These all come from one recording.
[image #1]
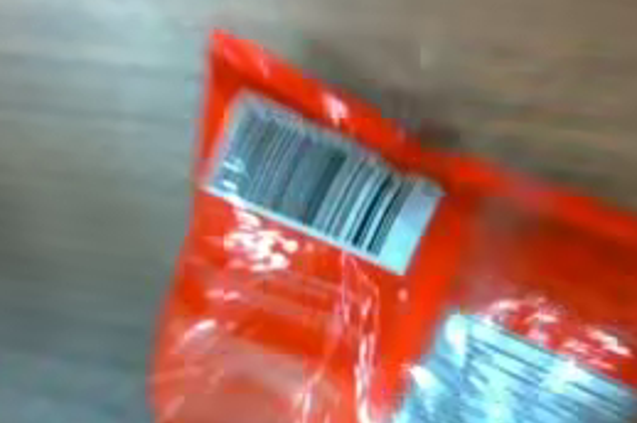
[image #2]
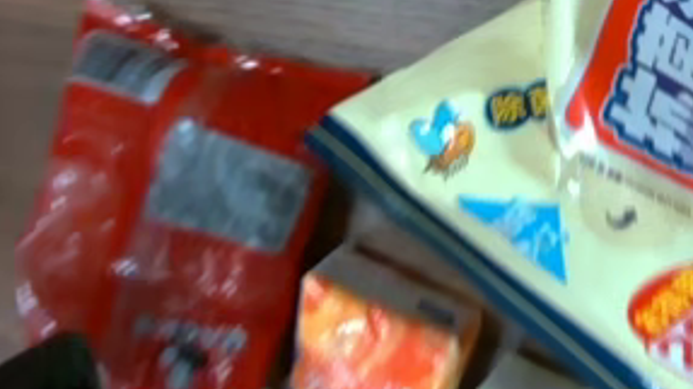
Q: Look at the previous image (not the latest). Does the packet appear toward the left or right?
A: Right
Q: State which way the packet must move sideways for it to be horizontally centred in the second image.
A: Right
